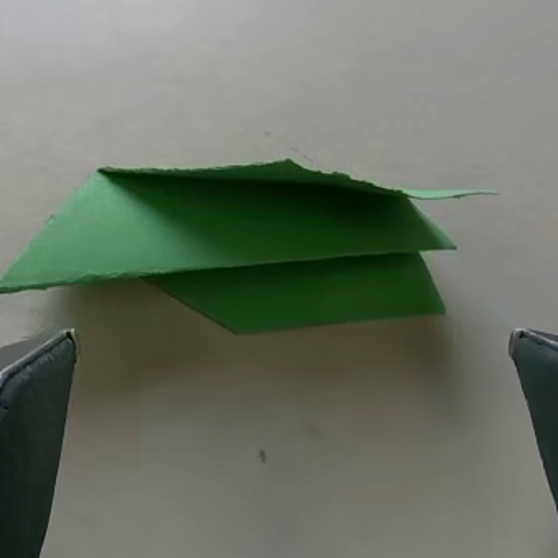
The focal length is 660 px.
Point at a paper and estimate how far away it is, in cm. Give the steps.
Pixel: (266, 246)
Edges: (221, 324), (246, 166)
Span in pixels = sqrt((246 - 221)^2 + (324 - 166)^2) = 160 px
Actual span ≈ 4.8 cm
Distance = focal length * actual span / span in pixels = 660 * 4.8 / 160 = 19.8 cm
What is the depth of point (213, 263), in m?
0.179
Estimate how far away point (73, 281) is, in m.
0.158
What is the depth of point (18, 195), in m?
0.190
